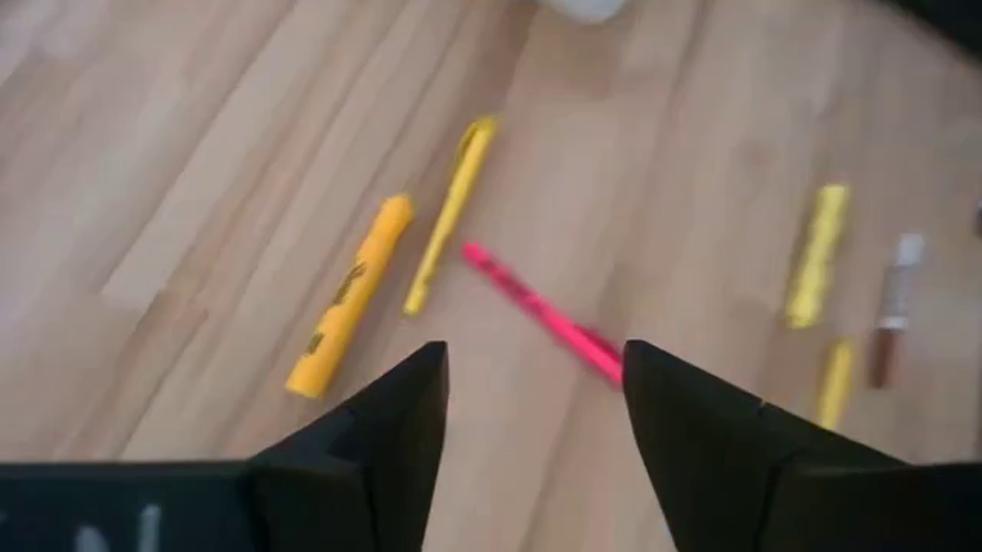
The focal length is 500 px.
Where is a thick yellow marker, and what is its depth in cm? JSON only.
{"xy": [315, 367], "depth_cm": 24.9}
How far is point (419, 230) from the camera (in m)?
0.296
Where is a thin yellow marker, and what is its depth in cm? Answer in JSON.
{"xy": [471, 151], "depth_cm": 30.7}
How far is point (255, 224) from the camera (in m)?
0.271
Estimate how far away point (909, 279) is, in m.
0.400
